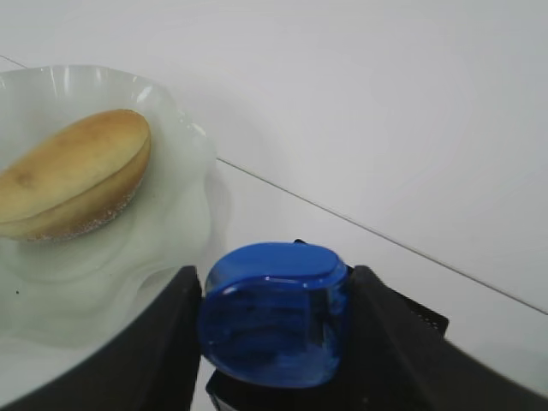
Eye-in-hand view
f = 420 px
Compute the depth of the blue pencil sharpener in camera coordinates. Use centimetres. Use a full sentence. The blue pencil sharpener lies at roughly 10.7 centimeters from the camera.
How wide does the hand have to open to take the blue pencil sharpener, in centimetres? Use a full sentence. The span of the blue pencil sharpener from edge to edge is 3.7 centimeters.
